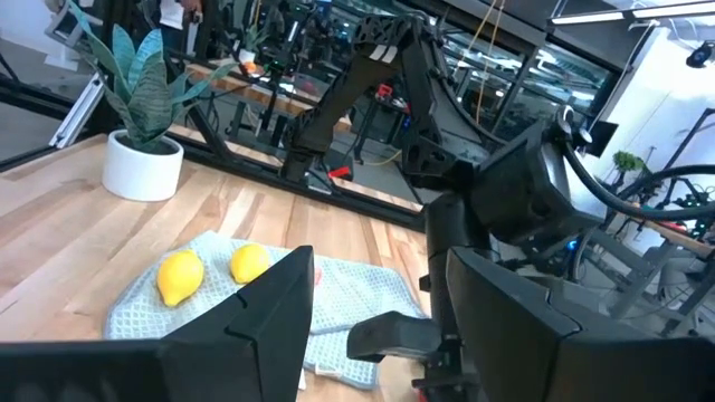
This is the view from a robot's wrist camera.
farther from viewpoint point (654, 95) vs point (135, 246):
point (654, 95)
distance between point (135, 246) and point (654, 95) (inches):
196
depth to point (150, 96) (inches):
18
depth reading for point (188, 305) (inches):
15
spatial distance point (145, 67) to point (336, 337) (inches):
16
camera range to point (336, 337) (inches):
16
